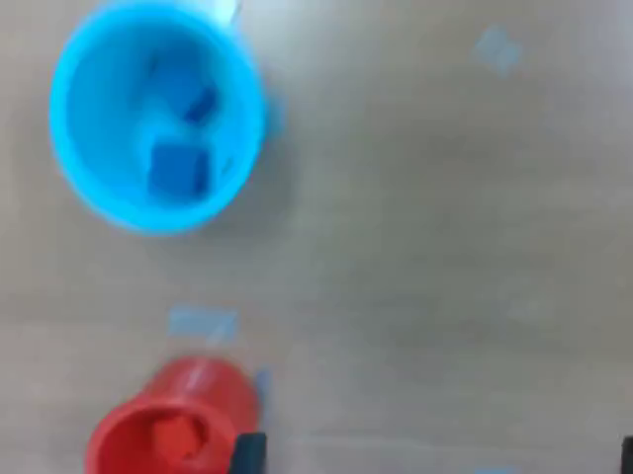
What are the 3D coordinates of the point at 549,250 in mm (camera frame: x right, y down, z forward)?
(139, 7, 362)

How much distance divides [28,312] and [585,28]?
371 millimetres

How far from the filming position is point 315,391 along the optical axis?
39.7 centimetres

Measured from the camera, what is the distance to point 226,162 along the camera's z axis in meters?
0.35

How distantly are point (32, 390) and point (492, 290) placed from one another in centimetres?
30.7

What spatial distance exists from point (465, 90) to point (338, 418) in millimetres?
222

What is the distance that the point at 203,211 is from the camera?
29.0 centimetres

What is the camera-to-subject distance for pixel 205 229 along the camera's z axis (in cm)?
37.0

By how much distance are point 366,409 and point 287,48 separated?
0.23 meters

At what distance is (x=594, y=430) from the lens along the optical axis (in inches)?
15.48

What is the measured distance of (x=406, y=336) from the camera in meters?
0.38

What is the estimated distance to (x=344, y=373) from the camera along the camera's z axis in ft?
1.28

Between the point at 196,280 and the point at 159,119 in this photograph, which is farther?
the point at 196,280

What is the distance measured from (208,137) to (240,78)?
0.08 metres

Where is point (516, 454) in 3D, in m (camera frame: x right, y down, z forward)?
(0.132, 0.142, 0.401)

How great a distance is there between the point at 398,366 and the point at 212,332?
121 millimetres

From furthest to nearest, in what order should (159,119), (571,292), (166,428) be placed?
(166,428)
(571,292)
(159,119)

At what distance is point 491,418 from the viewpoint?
0.40m

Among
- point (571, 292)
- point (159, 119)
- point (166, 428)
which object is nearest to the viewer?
point (159, 119)

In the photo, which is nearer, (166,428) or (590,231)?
(590,231)

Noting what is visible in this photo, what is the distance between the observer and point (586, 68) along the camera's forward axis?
0.33 meters

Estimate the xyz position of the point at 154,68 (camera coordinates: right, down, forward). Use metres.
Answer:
(-0.089, -0.094, 0.336)

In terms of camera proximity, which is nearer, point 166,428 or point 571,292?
point 571,292
